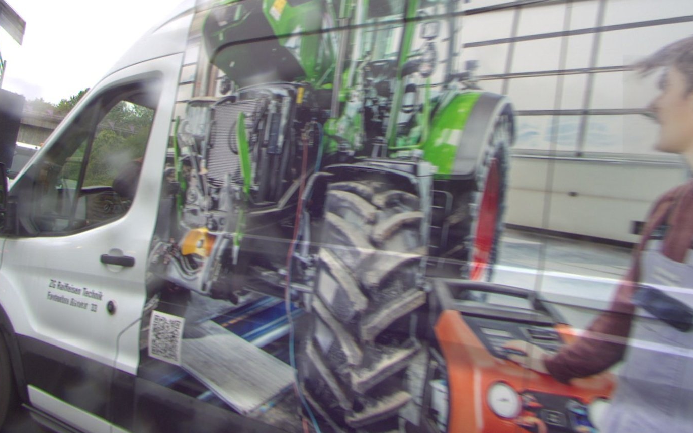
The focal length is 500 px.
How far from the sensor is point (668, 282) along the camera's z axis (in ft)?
3.87

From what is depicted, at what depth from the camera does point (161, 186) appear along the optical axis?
2.09 m

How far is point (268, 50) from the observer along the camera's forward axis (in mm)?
1855

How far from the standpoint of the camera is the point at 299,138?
1.68 metres

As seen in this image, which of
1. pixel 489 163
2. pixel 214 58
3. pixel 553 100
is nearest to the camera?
pixel 553 100

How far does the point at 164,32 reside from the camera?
219 cm

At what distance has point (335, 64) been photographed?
164 cm

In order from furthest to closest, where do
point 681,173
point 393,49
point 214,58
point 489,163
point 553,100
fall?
1. point 214,58
2. point 393,49
3. point 489,163
4. point 553,100
5. point 681,173

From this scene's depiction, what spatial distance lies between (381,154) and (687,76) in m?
0.76

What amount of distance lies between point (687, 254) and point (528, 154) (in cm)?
44

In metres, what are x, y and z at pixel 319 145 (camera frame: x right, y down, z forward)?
(-0.09, -0.22, 1.56)

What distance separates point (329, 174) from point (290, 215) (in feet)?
0.63

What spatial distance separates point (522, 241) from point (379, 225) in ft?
1.62

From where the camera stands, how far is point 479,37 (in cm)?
157

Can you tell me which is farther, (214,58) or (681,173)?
(214,58)

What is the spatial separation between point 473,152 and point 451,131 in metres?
0.08

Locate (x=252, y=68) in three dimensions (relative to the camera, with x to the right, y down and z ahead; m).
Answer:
(-0.37, -0.55, 1.89)

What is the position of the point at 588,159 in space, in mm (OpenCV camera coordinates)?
(566, -130, 1212)

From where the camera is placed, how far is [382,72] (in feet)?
4.89

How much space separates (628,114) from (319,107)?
3.08 feet

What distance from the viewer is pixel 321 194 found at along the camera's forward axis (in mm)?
1631

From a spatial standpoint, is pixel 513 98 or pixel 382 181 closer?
pixel 382 181
